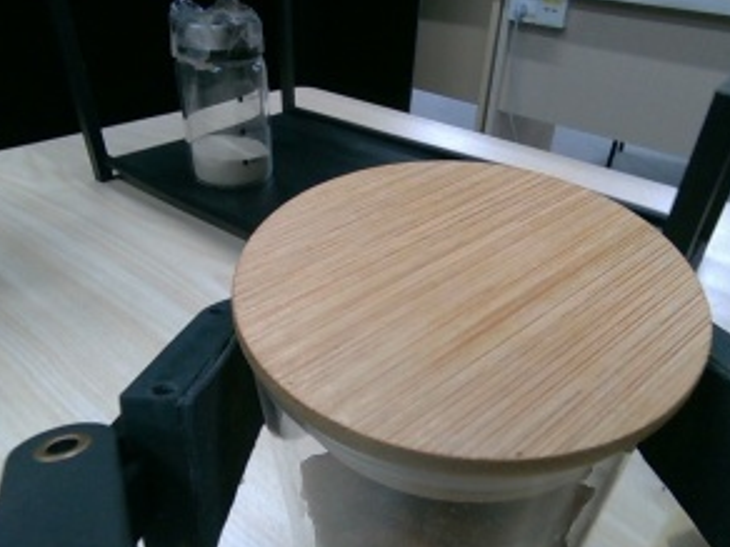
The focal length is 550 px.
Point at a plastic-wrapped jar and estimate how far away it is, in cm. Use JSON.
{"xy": [218, 33], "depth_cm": 32.7}
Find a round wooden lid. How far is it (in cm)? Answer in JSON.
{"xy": [471, 310], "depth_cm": 6.9}
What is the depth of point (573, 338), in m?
0.066
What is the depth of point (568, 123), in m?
1.668
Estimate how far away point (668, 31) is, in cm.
139.4
